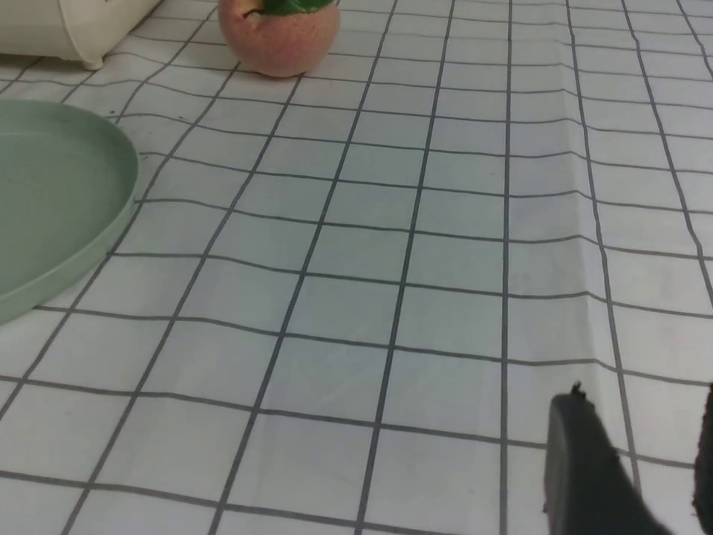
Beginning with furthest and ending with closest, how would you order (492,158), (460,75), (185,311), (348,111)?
(460,75), (348,111), (492,158), (185,311)

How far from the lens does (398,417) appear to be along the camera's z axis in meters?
0.253

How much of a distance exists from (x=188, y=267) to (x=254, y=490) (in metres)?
0.124

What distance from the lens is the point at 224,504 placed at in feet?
0.750

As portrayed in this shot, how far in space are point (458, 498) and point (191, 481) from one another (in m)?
0.092

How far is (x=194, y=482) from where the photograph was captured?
235 mm

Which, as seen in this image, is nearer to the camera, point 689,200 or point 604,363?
point 604,363

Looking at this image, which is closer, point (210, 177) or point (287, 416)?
point (287, 416)

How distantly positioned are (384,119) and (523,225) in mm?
129

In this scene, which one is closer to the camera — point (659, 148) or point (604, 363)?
point (604, 363)

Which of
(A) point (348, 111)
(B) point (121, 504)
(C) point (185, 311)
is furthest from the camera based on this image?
(A) point (348, 111)

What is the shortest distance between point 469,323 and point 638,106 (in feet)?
0.759

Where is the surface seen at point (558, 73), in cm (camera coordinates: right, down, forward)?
(14.0, -13.5, 46.6)

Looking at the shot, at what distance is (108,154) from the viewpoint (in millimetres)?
384

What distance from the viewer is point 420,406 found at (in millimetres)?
256

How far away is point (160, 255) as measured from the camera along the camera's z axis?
32.8 centimetres

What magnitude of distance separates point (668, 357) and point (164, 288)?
21.9cm

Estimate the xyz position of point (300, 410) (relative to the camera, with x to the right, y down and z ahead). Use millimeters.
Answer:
(-21, 54, 256)

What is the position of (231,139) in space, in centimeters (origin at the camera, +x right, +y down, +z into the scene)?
(-7.4, -7.6, 40.7)

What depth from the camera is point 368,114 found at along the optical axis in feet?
1.401

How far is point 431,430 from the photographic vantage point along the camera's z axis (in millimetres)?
248

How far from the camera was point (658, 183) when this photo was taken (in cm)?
36.6
